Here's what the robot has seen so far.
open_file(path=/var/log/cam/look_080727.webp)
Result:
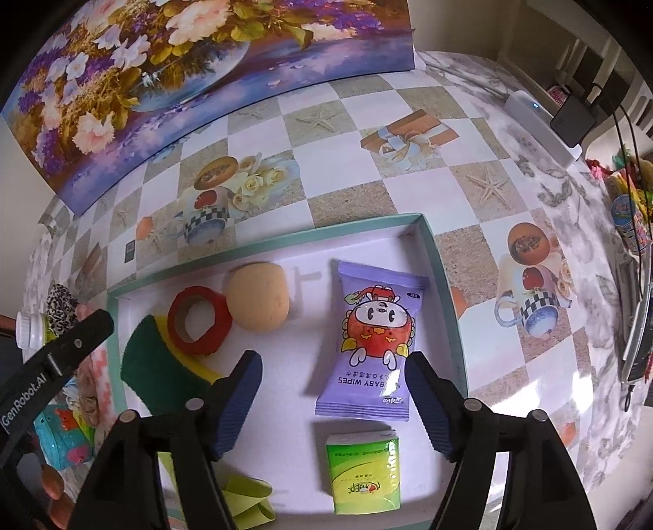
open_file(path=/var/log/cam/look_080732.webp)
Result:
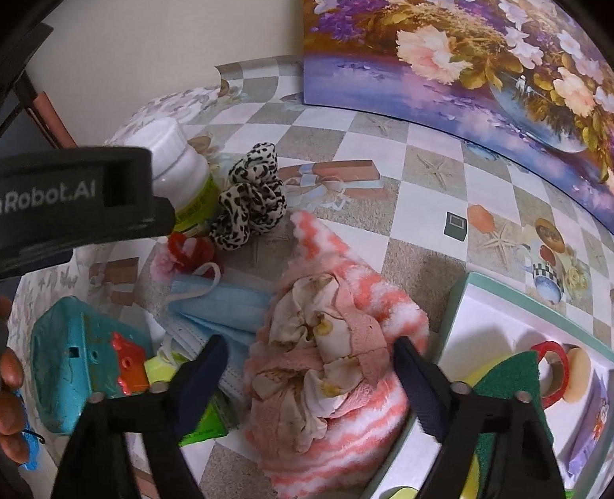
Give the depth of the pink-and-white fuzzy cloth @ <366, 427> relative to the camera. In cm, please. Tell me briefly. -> I'd estimate 9.3 centimeters.
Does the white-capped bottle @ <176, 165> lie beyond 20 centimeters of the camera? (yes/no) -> No
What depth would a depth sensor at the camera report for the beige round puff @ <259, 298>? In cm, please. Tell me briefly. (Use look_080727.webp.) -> It's about 16.6 centimeters away.
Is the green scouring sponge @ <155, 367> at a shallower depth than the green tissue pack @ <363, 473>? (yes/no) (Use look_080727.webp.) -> No
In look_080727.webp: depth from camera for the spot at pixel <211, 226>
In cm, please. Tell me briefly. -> Somewhere near 20.7 centimeters.
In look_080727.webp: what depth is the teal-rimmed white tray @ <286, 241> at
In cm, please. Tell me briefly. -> The camera is 16.5 centimeters from the teal-rimmed white tray @ <286, 241>.
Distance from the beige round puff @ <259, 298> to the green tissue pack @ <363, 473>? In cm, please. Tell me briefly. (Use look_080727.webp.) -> Looks like 13.7 centimeters.
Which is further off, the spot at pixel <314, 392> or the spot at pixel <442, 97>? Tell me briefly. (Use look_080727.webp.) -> The spot at pixel <442, 97> is further away.
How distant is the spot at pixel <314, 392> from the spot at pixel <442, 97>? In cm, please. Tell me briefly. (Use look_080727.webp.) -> I'd say 33.3 centimeters.
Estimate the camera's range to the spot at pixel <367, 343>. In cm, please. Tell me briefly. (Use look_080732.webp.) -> I'd estimate 10.1 centimeters.
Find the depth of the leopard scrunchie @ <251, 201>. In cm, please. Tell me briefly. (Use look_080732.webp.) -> Depth: 15.6 centimeters.
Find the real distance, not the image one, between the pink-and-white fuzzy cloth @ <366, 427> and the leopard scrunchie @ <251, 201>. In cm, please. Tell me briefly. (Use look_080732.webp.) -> Just about 15.0 centimeters.
